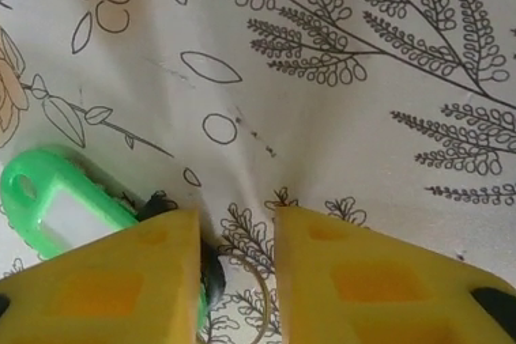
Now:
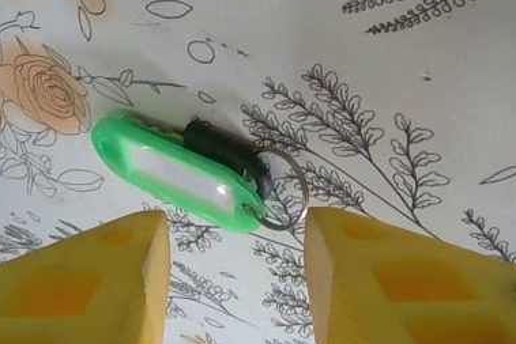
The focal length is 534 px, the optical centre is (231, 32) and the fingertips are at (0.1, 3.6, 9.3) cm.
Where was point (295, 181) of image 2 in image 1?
[242, 304]
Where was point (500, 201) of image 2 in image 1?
out of view
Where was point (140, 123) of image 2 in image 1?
[84, 171]
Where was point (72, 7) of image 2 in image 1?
[78, 8]
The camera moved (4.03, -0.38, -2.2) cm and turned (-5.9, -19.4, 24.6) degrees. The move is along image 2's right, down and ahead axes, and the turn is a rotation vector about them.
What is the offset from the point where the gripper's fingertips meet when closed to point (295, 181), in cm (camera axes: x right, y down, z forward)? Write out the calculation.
In image 1: (242, 304)
Lens distortion: small
Without the rotation = (242, 304) rotated by (5.9, 19.4, -24.6) degrees = (532, 193)
Disparity in x = 532 - 295 = 237 px
Pixels from centre = 532 - 231 = 301 px
Depth = (focal length * move right - pixels from centre * move ahead) / disparity = (534 * 4.03 - 301 * (-2.2)) / 237 = (2152.02 - (-662.2)) / 237 = 2814.22 / 237 = 11.9 cm
Right of the camera = (x - centre x) * depth / focal length = (295 - 231) * 11.9 / 534 = 1.4 cm
Down from the camera = (y - centre y) * depth / focal length = (181 - 32) * 11.9 / 534 = 3.3 cm
Offset = (right, down, depth) - fingertips = (1.4, 3.3, 11.9) - (0.1, 3.6, 9.3) = (1.3, -0.3, 2.6) cm
Between the fingers? no
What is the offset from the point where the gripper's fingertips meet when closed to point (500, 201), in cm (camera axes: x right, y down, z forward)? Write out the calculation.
In image 1: out of view, so can't triangulate
Depth ≈ 9.6 cm
Right of the camera = (x - centre x) * depth / focal length = (500 - 231) * 9.6 / 534 = 4.8 cm
Down from the camera = (y - centre y) * depth / focal length = (201 - 32) * 9.6 / 534 = 3.0 cm
Offset = (right, down, depth) - fingertips = (4.8, 3.0, 9.6) - (0.1, 3.6, 9.3) = (4.7, -0.6, 0.3) cm
Between the fingers? maybe
